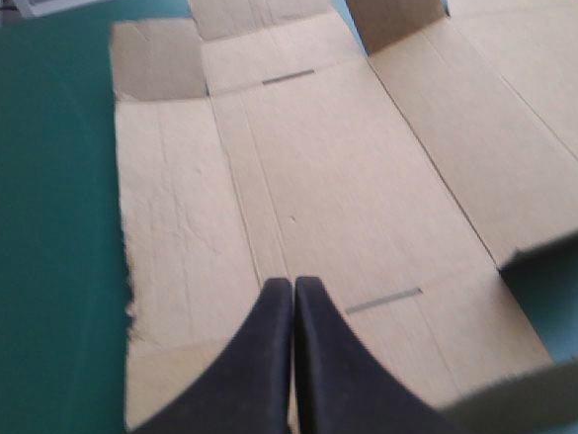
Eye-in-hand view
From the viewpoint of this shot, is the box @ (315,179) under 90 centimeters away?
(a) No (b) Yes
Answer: (b)
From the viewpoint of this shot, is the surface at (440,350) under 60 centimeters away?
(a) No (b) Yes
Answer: (b)
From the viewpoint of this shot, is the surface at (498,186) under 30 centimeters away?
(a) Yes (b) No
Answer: (b)
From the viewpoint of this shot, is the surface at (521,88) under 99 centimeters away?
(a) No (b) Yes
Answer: (b)
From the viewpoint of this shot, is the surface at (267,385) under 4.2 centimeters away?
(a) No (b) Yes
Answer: (a)
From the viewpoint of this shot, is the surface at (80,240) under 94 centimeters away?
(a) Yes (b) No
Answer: (a)
